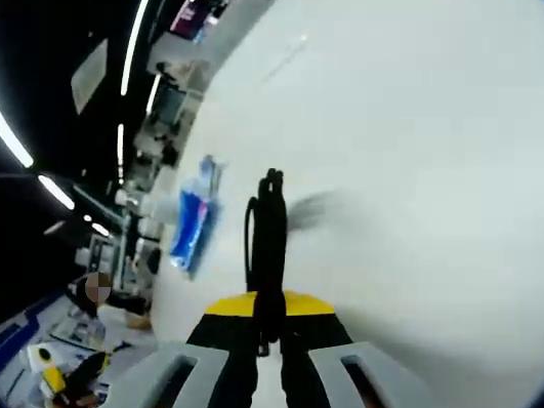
Comparing how far point <222, 310> and point <151, 58> are from the camera, the farther is point <151, 58>.
Comparing how far point <373, 273> and point <169, 127> are from the camera, the farther is point <169, 127>.
Comparing how far point <371, 148> and point <416, 251> are from the camera, the farther is point <371, 148>.
In this image, the depth of point <334, 223> is roughly 14.3 cm.
Taking depth into account, point <222, 310> and point <169, 127> are 535.1 cm apart.
